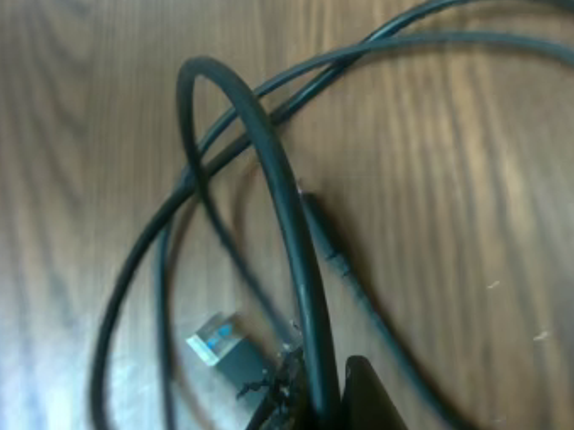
[request] Along the viewing direction, how far away is the silver USB plug @ column 217, row 342?
[reply] The distance from the camera to the silver USB plug @ column 217, row 342 is 18.1 cm.
[request] Can you estimate how far the silver USB plug @ column 217, row 342 is from the spot at column 520, row 412?
[reply] The straight-line distance between the spot at column 520, row 412 and the silver USB plug @ column 217, row 342 is 9.3 cm.
[request] Find the distance between the spot at column 275, row 424 and the camera.
[reply] The depth of the spot at column 275, row 424 is 6.9 cm.
[request] At what distance from the camera does the spot at column 564, row 149 appear?
[reply] The distance from the camera to the spot at column 564, row 149 comes out to 16.5 cm.
